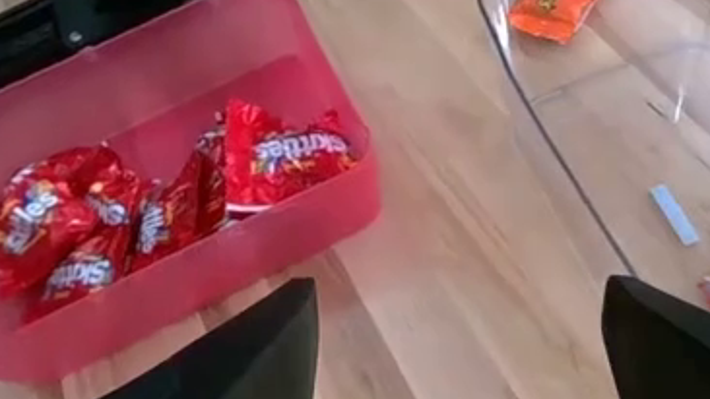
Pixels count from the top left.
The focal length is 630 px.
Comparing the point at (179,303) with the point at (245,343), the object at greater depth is the point at (179,303).
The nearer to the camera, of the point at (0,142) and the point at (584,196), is the point at (584,196).
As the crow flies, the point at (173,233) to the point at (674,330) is 12.9 in.
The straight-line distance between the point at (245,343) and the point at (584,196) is 12.2 in.
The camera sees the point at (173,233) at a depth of 14.7 in.
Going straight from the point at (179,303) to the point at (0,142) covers 7.5 in.
